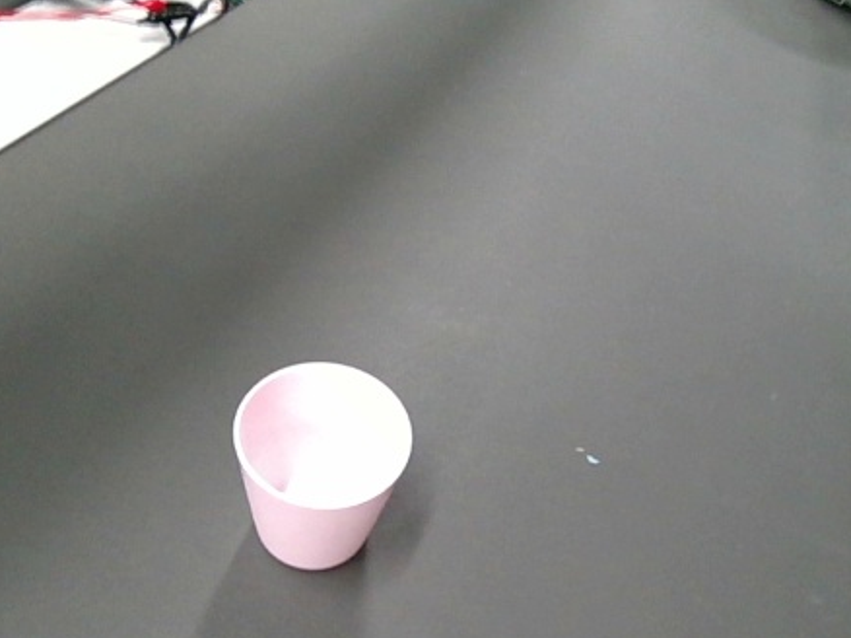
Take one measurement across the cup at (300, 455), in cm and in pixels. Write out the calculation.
True span ≈ 7.2 cm
Edges: (233, 419), (386, 501)
Span in pixels = √((386 - 233)² + (501 - 419)²) = 174 px
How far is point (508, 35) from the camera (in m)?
0.765
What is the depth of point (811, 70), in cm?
90.9
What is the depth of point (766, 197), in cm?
69.9
